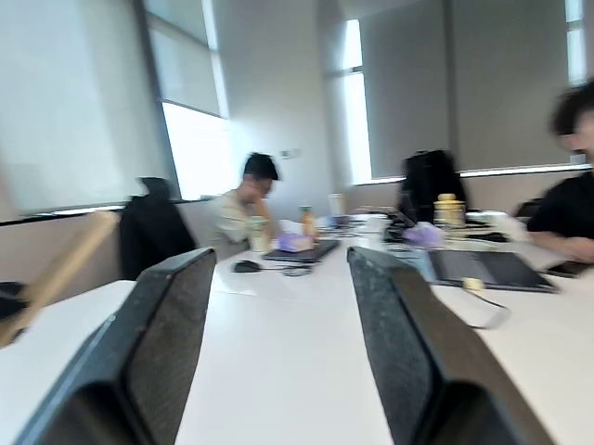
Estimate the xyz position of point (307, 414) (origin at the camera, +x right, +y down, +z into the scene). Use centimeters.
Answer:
(1.8, 20.3, 32.6)

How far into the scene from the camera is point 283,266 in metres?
0.919

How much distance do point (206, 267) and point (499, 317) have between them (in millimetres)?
580

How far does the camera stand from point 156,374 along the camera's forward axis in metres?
0.061

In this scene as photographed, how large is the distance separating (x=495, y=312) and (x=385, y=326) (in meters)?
0.573

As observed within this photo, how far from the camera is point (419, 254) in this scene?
34.89 inches

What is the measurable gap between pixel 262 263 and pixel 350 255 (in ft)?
2.871

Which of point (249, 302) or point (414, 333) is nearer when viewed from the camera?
point (414, 333)

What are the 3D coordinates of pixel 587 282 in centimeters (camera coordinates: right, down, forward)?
(63.9, 9.4, 60.1)

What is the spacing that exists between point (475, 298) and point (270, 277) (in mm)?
500

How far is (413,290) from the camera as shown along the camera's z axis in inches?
2.61

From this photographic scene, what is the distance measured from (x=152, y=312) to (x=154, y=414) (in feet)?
0.070

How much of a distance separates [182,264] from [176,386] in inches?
1.20

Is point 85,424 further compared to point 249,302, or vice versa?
point 249,302

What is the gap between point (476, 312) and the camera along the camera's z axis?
51.8 centimetres

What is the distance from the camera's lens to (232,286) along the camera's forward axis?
2.568ft

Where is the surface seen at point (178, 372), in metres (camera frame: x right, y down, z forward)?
(-0.028, 0.034, 0.071)

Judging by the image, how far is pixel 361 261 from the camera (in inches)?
3.41

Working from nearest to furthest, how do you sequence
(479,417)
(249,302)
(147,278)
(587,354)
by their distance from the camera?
(479,417)
(147,278)
(587,354)
(249,302)

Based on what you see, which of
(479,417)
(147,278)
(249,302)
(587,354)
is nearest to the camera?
(479,417)

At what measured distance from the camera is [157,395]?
6.1 cm

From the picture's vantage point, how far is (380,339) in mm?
74
